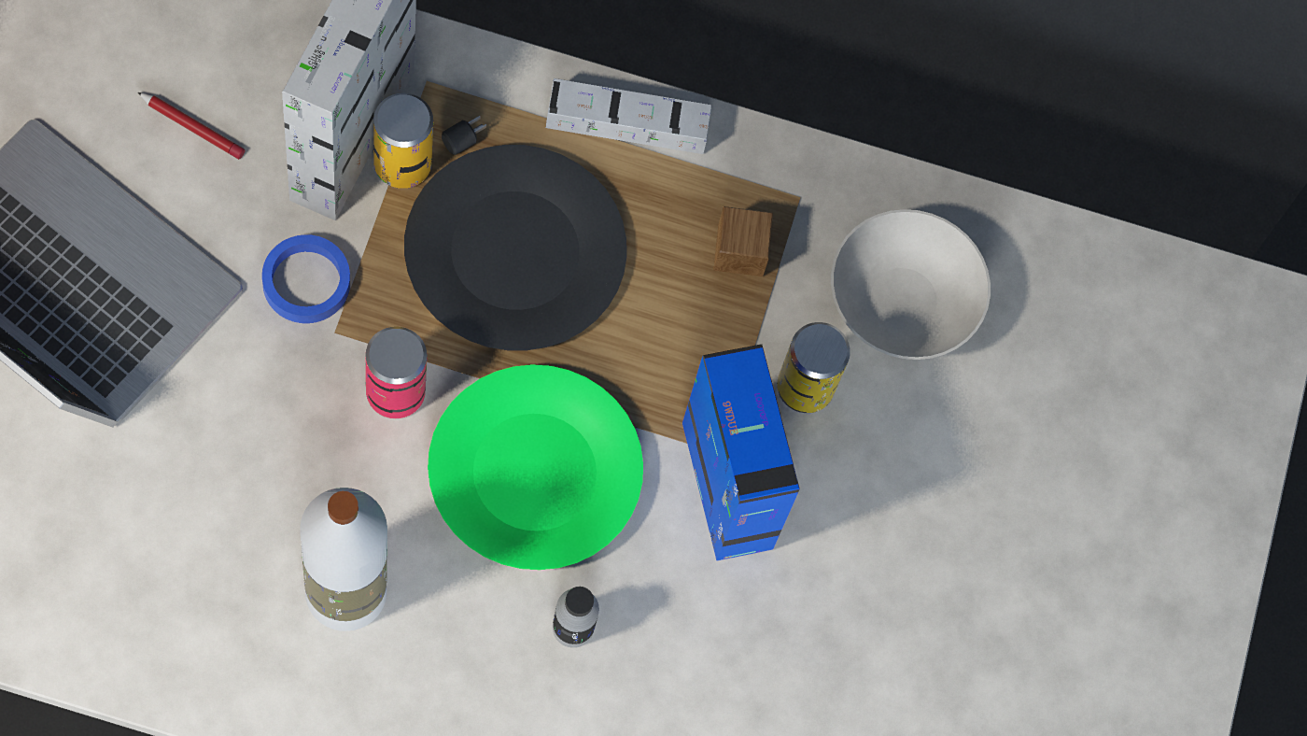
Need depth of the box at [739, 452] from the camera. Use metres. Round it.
Approx. 3.0 metres.
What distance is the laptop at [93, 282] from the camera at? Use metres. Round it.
Approx. 3.2 metres.
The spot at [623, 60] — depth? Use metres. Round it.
Approx. 4.0 metres.
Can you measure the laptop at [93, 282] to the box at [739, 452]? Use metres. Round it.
Approx. 0.8 metres.
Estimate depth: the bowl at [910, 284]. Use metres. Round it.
Approx. 3.3 metres.
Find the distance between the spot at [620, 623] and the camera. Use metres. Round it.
Approx. 3.2 metres.
